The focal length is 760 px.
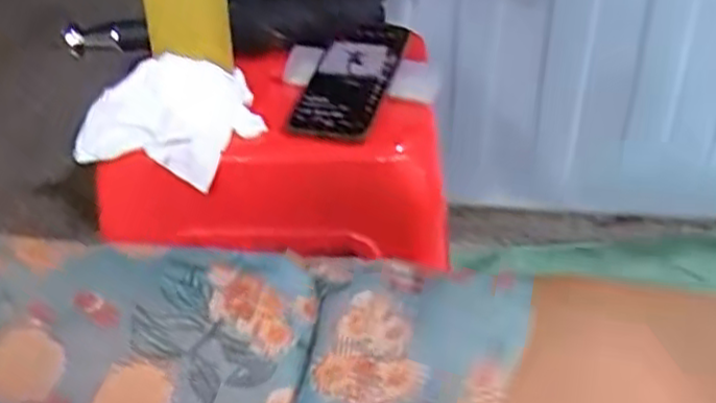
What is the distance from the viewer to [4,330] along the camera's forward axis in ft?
0.602

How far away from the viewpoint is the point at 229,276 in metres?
0.207

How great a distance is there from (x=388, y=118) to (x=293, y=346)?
1.610 feet

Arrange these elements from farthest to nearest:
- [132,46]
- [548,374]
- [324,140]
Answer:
[132,46], [324,140], [548,374]

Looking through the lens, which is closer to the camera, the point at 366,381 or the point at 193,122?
the point at 366,381

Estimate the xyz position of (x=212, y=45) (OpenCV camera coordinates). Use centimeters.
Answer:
(-13.0, -13.9, 67.5)

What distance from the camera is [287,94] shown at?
0.707 m

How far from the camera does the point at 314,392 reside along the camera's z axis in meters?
0.192

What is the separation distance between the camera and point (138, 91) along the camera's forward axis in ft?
2.094

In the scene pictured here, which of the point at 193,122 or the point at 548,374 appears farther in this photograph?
the point at 193,122

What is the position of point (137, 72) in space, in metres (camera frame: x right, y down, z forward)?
(-0.191, -0.111, 0.653)

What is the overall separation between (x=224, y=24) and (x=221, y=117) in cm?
9.4

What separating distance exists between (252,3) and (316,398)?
0.613 m

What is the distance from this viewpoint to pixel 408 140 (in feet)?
2.207

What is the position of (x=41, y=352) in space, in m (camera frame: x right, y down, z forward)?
(-0.077, 0.037, 0.183)

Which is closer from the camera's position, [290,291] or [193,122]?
[290,291]

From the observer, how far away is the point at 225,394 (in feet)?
0.621

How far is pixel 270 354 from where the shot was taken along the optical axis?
0.194 meters

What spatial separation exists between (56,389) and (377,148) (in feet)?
1.518

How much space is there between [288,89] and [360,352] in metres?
0.539

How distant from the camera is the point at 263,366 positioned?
0.193 meters

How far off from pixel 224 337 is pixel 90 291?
3.6 cm

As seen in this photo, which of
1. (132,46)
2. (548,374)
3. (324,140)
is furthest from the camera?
(132,46)
